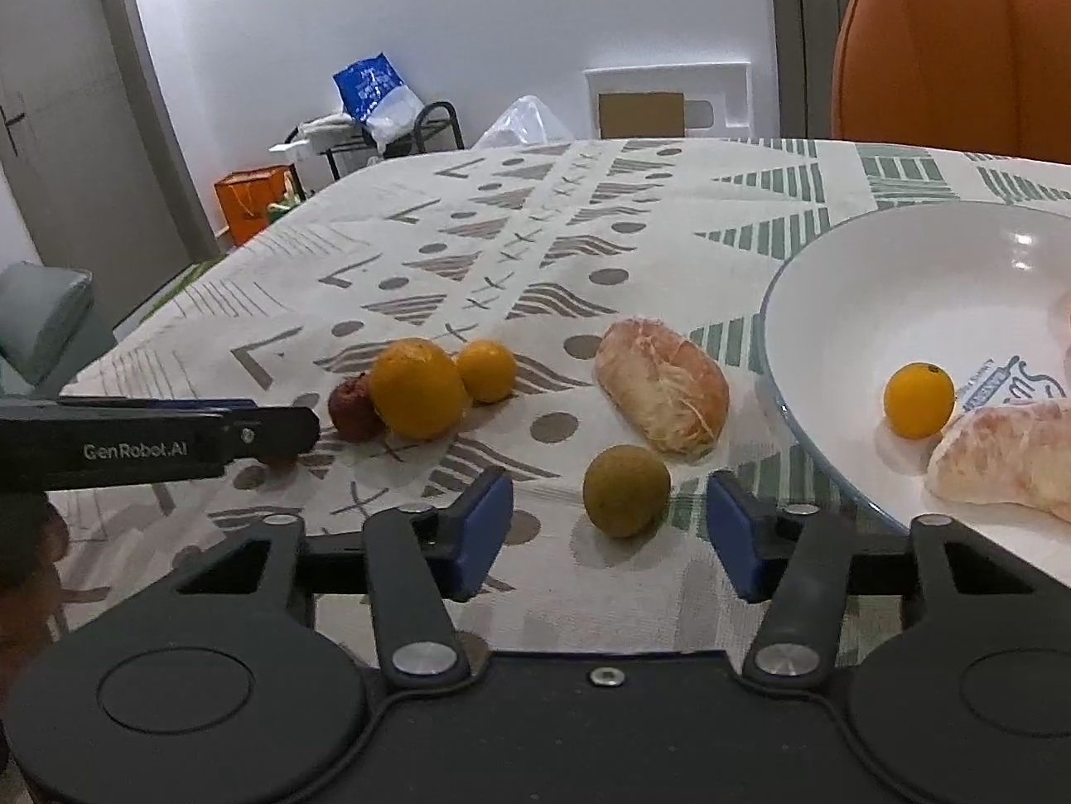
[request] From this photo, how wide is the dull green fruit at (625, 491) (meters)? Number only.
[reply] 0.026
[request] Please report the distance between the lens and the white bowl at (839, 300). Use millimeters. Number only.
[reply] 226
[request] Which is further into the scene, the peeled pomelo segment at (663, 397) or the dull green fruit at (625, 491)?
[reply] peeled pomelo segment
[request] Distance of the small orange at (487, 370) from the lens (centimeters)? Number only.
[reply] 23.6
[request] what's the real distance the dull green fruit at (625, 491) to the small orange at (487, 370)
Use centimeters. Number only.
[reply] 8.5
